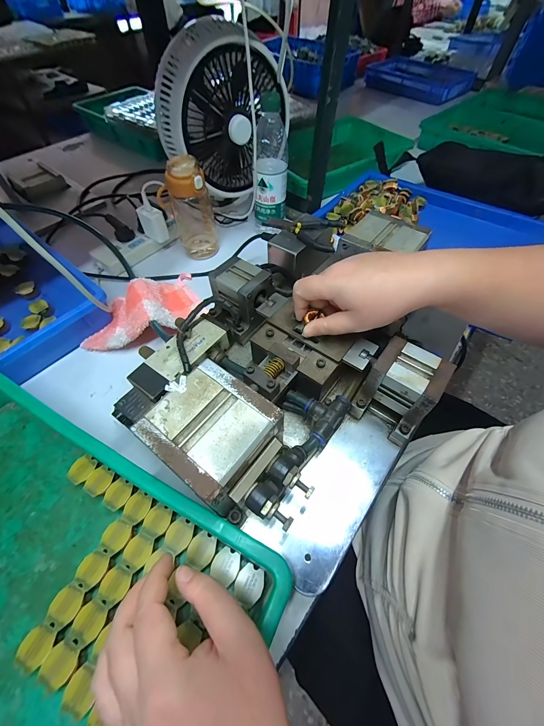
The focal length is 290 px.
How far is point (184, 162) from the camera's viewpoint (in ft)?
1.506

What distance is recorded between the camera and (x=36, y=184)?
676mm

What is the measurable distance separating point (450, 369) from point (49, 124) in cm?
248.6

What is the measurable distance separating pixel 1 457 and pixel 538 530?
51.8 centimetres

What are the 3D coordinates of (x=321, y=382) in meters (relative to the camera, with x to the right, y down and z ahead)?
(0.052, 0.020, 0.304)

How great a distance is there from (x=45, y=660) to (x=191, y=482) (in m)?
0.209

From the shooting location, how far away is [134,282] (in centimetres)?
45.9

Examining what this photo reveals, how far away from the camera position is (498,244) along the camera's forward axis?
617mm

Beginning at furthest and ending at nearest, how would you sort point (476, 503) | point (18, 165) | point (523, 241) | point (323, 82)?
1. point (18, 165)
2. point (523, 241)
3. point (323, 82)
4. point (476, 503)

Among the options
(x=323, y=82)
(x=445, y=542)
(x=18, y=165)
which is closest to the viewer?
(x=445, y=542)

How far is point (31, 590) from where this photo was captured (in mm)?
284

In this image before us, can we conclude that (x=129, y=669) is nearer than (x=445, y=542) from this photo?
Yes

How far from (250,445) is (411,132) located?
1.399 m

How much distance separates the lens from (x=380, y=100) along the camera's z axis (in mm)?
1095

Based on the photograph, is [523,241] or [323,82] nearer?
[323,82]

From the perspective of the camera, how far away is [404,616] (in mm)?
231

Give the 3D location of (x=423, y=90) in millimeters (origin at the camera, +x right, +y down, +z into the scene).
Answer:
(555, -999, 1055)

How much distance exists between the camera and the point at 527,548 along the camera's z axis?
0.157 meters

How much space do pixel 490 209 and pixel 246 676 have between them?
0.812 m

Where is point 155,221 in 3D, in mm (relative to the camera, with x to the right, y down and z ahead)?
(-216, -261, 531)

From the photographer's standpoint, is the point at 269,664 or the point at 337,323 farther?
the point at 337,323

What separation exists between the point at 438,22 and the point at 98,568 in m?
3.008

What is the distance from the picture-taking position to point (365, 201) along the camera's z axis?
592 millimetres
